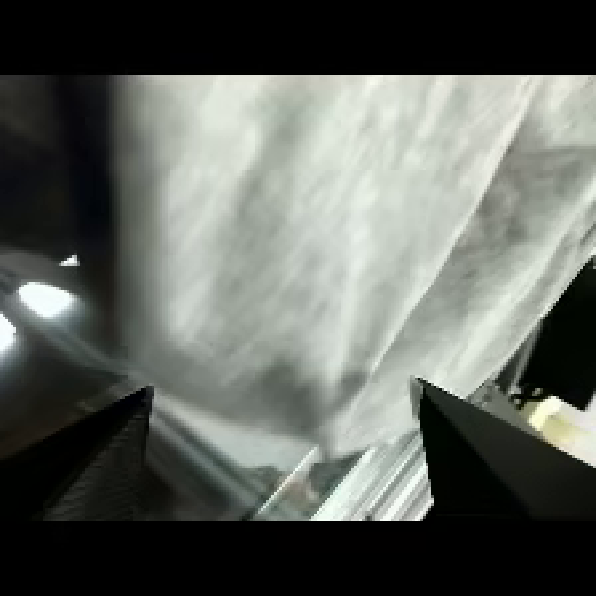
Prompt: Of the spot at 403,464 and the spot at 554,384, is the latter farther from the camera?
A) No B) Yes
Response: B)

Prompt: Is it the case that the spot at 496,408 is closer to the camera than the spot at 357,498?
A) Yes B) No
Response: B)

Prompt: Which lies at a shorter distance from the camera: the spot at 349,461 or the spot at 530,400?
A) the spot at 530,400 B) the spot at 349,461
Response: B)

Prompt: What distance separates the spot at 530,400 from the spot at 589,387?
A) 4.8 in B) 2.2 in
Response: A)

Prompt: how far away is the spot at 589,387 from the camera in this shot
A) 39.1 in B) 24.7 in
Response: B)

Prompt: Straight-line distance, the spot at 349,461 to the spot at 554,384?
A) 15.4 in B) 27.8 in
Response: A)

